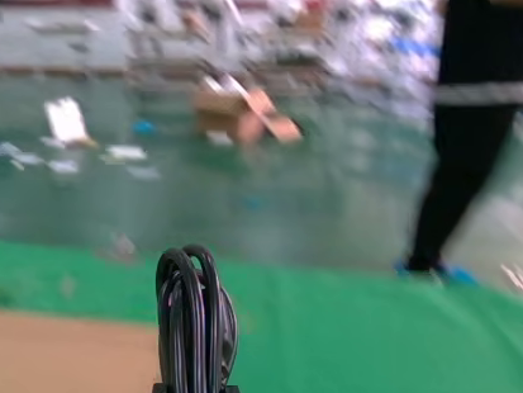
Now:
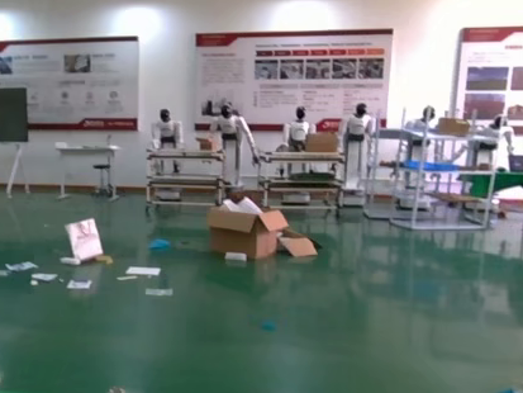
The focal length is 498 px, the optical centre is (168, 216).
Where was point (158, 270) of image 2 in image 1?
[142, 150]
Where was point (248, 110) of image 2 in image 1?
out of view
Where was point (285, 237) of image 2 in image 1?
[269, 119]
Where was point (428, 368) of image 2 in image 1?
[400, 241]
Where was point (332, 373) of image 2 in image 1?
[311, 246]
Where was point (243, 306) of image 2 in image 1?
[227, 186]
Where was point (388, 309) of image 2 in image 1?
[366, 189]
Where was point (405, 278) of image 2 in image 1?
[384, 160]
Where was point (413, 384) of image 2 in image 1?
[385, 255]
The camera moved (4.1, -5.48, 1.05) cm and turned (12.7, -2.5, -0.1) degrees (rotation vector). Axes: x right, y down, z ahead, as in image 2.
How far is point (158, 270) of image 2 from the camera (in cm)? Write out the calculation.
Same point in image 1: (142, 150)
Lens distortion: small
With the camera's turn undone = (142, 150) rotated by (-12.7, 2.5, 0.1) degrees = (164, 261)
Disparity in y = 261 − 270 = -9 px, too small to triangulate
Estimated depth ≈ 399.0 cm
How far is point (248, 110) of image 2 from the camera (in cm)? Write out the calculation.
Same point in image 1: out of view, so can't triangulate
Estimated depth ≈ 767.2 cm
